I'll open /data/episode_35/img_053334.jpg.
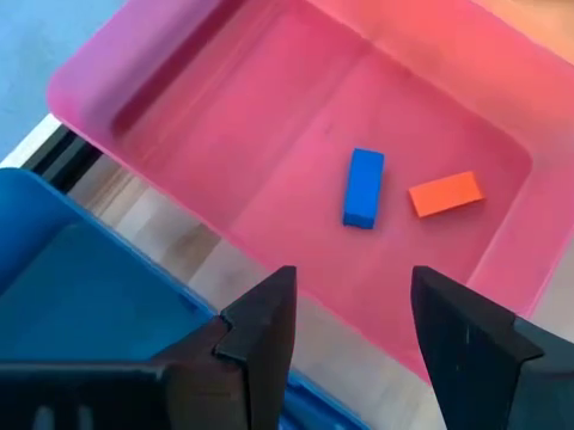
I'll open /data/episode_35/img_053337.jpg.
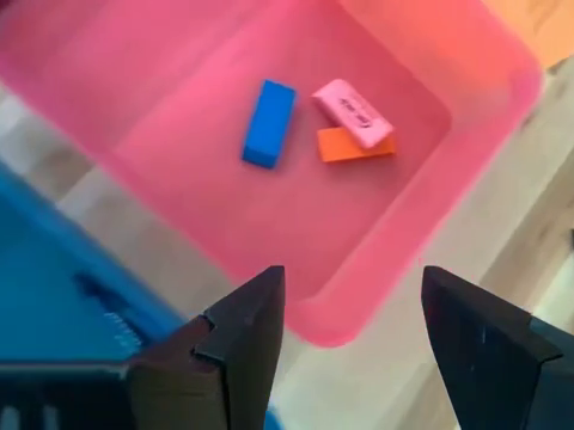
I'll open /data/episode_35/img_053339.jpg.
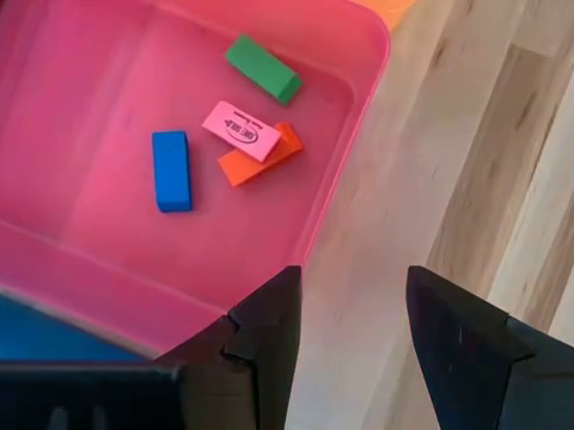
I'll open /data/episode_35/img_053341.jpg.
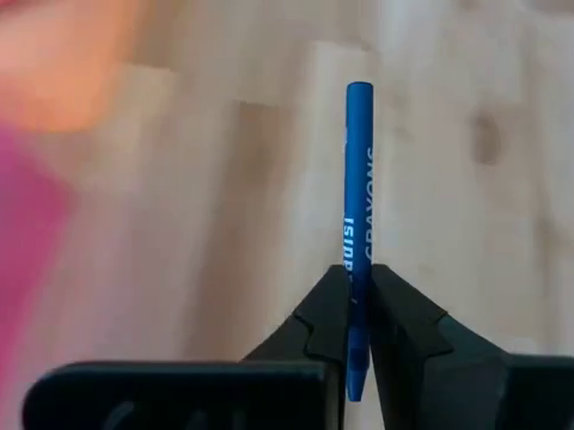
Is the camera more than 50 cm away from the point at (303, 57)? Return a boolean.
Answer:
false
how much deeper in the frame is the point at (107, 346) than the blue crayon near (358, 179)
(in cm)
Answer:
10.2
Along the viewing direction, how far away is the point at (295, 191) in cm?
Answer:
21.3
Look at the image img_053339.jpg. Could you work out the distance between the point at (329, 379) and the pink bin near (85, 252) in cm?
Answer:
17.4
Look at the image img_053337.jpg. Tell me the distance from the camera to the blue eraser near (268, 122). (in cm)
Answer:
22.8
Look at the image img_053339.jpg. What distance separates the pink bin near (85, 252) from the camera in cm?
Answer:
25.8
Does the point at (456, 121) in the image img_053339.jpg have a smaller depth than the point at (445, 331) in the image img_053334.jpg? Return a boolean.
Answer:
false
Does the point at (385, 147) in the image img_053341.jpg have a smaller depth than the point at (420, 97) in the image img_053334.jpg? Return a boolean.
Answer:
true
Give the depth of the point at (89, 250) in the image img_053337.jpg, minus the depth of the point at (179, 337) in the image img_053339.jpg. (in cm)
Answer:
-3.3
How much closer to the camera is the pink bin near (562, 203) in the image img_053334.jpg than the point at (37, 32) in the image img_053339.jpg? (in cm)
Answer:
6.6
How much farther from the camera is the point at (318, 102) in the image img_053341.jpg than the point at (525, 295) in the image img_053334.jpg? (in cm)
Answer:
5.1
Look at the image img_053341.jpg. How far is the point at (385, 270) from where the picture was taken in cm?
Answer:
9.9
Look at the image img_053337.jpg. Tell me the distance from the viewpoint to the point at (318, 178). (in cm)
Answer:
23.8
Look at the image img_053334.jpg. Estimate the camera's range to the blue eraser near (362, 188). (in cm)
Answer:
24.1
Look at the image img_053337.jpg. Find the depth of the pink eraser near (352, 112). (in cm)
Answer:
23.0
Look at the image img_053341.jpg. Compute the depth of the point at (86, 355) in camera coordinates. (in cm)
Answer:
19.5
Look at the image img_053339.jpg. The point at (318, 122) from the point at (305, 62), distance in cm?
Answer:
3.9
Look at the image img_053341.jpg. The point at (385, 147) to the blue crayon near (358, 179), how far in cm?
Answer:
13.2
